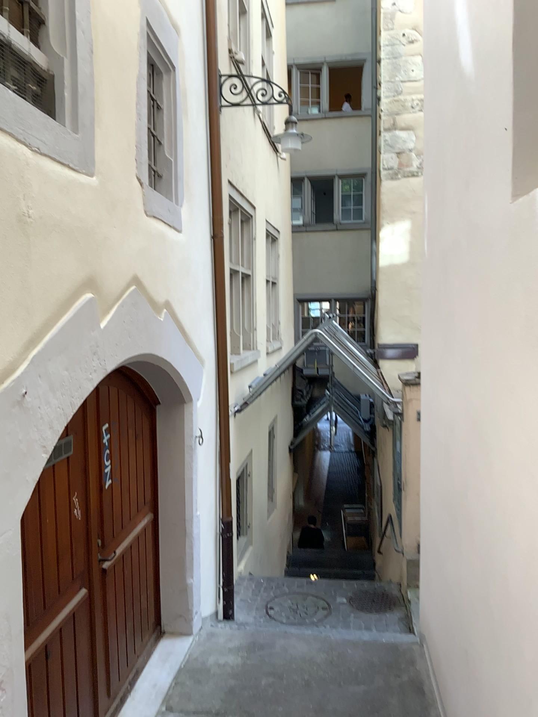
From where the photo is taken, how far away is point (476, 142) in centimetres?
271

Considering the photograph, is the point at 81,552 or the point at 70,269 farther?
the point at 81,552

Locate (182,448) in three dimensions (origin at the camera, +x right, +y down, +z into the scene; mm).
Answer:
(-646, 674, 4395)

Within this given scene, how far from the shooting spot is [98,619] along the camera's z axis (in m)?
3.34

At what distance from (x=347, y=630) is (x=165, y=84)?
4.15 meters

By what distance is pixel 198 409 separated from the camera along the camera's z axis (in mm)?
4535

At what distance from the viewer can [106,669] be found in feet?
11.4

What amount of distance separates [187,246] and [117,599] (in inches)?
95.6

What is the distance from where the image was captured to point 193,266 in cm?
457

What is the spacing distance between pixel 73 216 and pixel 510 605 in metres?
2.18

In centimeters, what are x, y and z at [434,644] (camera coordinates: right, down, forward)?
(103, 180, 374)

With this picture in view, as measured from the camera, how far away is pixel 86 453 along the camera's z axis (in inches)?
124

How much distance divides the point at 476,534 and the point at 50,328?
6.55 ft

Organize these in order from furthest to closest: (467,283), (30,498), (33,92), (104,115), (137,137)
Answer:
(137,137) > (467,283) > (104,115) > (30,498) > (33,92)

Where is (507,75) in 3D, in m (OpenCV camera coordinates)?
(0.84, -1.00, 2.13)

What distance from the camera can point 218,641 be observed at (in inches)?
176

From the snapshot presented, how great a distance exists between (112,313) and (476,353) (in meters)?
1.70

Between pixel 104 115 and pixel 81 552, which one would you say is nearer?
pixel 104 115

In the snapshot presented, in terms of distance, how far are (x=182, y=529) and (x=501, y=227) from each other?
3.22 m

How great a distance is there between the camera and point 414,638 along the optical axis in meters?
4.50

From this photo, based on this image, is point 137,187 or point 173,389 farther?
point 173,389

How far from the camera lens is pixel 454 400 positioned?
10.6 feet

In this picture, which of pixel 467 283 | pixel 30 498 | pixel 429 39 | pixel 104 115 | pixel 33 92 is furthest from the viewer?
pixel 429 39
